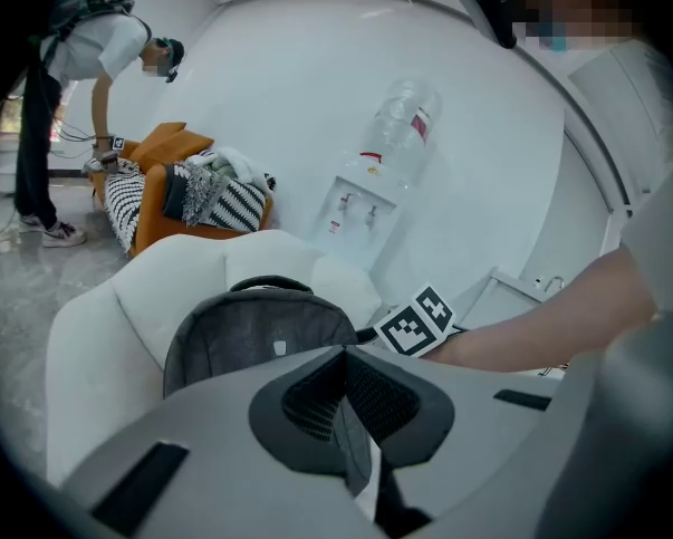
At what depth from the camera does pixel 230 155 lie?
58.8cm

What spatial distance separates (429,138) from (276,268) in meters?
0.992

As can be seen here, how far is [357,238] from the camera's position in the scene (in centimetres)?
60.2

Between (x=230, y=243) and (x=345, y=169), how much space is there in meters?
0.441

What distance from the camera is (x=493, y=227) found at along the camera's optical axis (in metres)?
0.736

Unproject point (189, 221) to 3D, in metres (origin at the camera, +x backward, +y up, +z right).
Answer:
(-0.423, 0.148, -0.465)

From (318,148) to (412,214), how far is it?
2.058ft

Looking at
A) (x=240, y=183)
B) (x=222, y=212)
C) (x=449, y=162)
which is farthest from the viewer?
(x=449, y=162)

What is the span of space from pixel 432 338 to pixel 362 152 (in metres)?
0.702

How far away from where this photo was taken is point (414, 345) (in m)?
0.181

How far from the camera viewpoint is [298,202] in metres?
0.900

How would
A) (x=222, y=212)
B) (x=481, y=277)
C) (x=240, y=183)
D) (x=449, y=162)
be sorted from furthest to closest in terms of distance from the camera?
1. (x=481, y=277)
2. (x=449, y=162)
3. (x=240, y=183)
4. (x=222, y=212)

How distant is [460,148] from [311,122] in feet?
2.783

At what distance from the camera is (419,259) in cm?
86.4

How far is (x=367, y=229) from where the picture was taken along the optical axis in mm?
585

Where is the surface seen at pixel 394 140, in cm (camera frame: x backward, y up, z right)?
(-52.1, 49.1, 21.8)

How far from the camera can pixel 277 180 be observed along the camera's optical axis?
0.888m

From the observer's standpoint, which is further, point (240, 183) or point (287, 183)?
point (287, 183)

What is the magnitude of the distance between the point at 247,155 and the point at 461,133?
1289 mm

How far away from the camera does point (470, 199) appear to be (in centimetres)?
73.1

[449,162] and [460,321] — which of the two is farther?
[460,321]

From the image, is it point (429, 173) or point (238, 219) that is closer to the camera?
point (238, 219)

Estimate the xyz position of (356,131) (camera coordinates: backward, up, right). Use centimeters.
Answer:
(-74.7, 74.7, 10.4)
